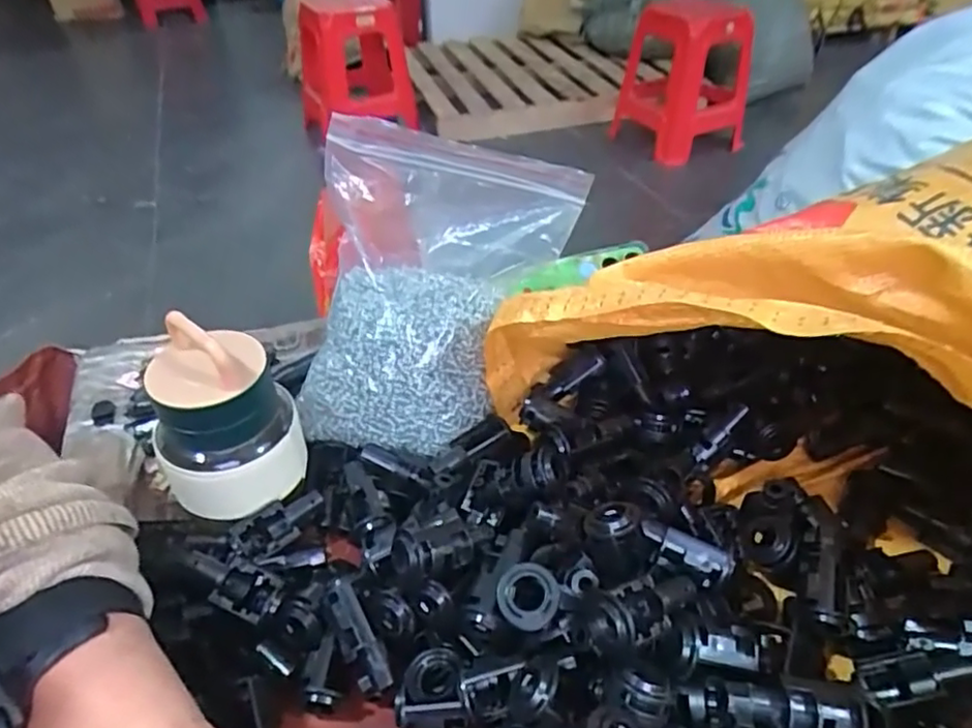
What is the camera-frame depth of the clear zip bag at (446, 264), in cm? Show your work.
Opposite edges: (463, 143), (419, 454)
True size parallel to the image plane ≈ 20.1 cm
Apparent size = sqrt((463 - 419)^2 + (454 - 143)^2) = 314 px
Focal length ≈ 640 px
Depth = focal length * true size / apparent size = 640 * 20.1 / 314 = 41.0 cm
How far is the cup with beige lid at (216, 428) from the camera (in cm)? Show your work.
Opposite edges: (222, 329), (222, 521)
True size parallel to the image plane ≈ 10.5 cm
Apparent size = 521 - 329 = 192 px
Depth = focal length * true size / apparent size = 640 * 10.5 / 192 = 35.0 cm
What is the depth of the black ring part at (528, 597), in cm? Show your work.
Opposite edges: (529, 562), (529, 632)
True size parallel to the image plane ≈ 3.1 cm
Apparent size = 632 - 562 = 70 px
Depth = focal length * true size / apparent size = 640 * 3.1 / 70 = 28.3 cm
